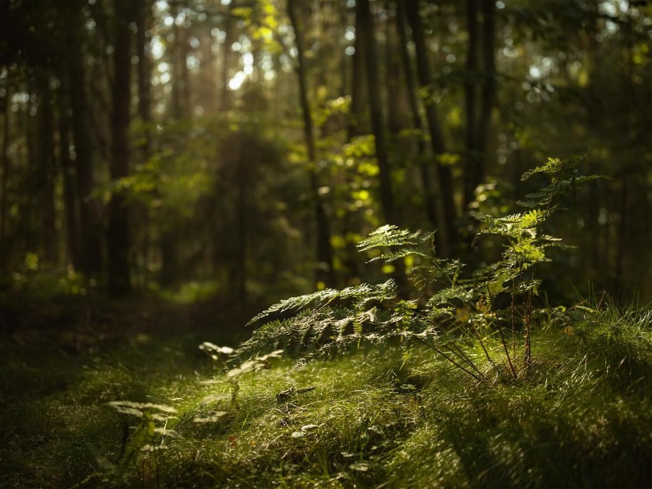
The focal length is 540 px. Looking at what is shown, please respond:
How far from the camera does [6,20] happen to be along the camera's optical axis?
586 cm

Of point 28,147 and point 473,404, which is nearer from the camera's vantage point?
point 473,404

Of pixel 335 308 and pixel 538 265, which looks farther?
pixel 538 265

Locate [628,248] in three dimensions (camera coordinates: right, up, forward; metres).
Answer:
(7.88, -0.12, 14.22)

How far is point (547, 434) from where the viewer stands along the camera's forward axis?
268 centimetres

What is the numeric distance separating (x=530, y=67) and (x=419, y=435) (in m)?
20.1

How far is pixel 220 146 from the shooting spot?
11217 mm

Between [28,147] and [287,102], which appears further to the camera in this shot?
[287,102]

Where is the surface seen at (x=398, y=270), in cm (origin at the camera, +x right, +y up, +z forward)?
(101, -35, 754)

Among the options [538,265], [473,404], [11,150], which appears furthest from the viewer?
[11,150]

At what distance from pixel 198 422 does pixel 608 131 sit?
13.7 metres

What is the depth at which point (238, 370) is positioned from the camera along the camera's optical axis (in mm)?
3103

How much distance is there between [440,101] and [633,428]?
578 centimetres

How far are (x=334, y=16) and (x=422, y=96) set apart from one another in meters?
9.07

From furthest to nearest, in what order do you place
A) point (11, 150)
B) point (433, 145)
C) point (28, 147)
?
1. point (11, 150)
2. point (28, 147)
3. point (433, 145)

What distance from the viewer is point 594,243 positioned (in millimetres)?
12996

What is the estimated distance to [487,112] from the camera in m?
7.92

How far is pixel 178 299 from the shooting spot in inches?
511

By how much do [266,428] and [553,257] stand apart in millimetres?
4617

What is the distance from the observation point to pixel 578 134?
14.0m

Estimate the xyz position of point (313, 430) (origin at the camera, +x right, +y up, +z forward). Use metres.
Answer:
(-0.07, -1.12, 3.27)

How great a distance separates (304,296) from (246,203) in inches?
339

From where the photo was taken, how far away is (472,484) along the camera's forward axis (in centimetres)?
256
